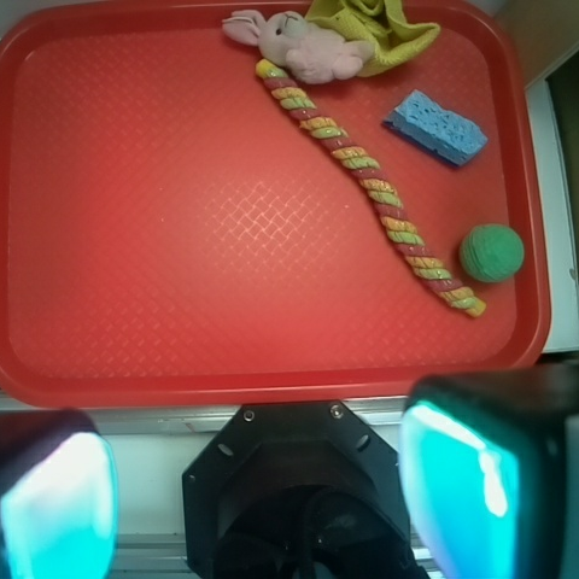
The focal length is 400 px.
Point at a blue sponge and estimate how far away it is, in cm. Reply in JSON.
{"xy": [436, 126], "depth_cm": 28.6}
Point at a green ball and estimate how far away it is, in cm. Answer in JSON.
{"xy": [491, 253], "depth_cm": 26.1}
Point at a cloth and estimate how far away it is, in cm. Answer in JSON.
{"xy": [373, 25], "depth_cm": 28.1}
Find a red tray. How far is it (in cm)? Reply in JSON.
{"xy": [138, 241], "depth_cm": 29.0}
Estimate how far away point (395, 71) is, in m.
0.309
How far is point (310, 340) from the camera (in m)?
0.288
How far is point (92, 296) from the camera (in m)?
0.286
